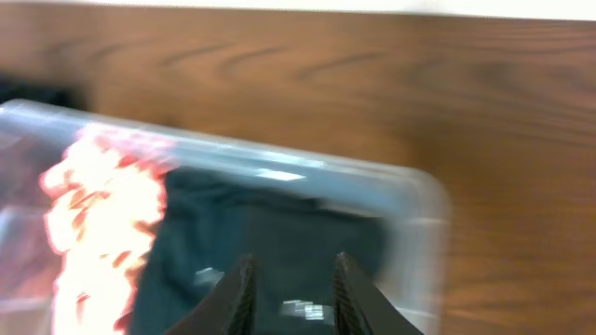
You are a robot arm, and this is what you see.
sensor-to-surface at [443, 297] distance ... 29.9 cm
the surface at [144, 182] distance from the surface at [443, 297] ... 32.6 cm
depth to the surface at [160, 158] ... 31.0 cm
Euclidean distance the surface at [372, 119] to the surface at [140, 173] ... 26.5 cm
depth reading for the surface at [82, 311] ... 28.5 cm
distance camera to the surface at [372, 119] ... 35.9 cm
Euclidean the surface at [471, 142]–the surface at [82, 311] ... 43.6 cm
depth to the surface at [471, 142] ... 33.6 cm
